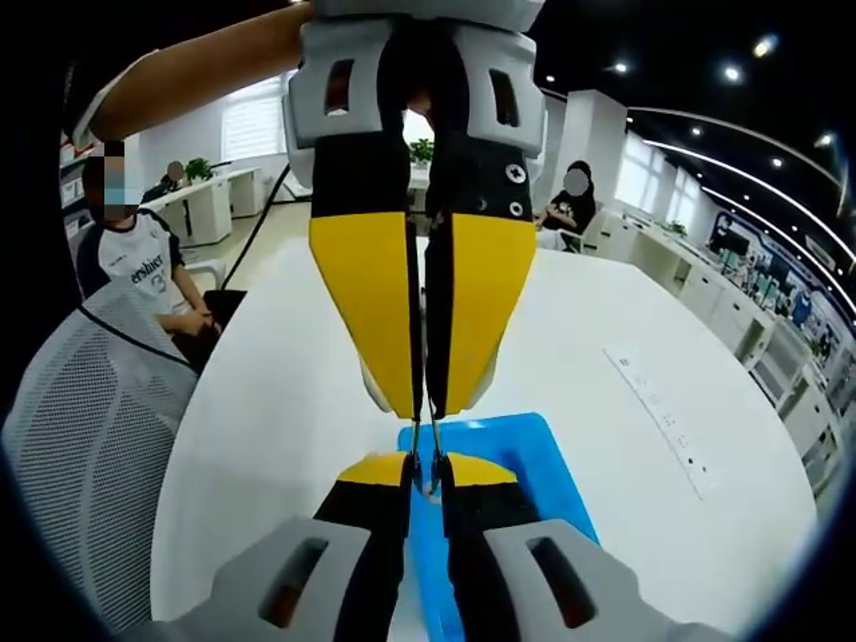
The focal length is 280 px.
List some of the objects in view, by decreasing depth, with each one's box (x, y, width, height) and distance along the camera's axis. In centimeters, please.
white desk: [222, 167, 43, 51]; 297.4 cm
green potted plant: [409, 139, 26, 27]; 260.2 cm
blue plastic tray: [399, 413, 200, 229]; 22.6 cm

